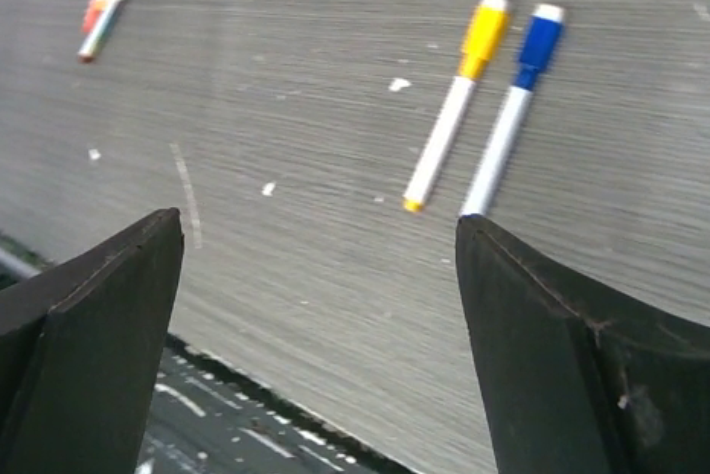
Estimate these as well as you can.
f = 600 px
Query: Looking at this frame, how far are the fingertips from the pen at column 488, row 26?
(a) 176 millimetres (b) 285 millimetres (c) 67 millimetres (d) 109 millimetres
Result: a
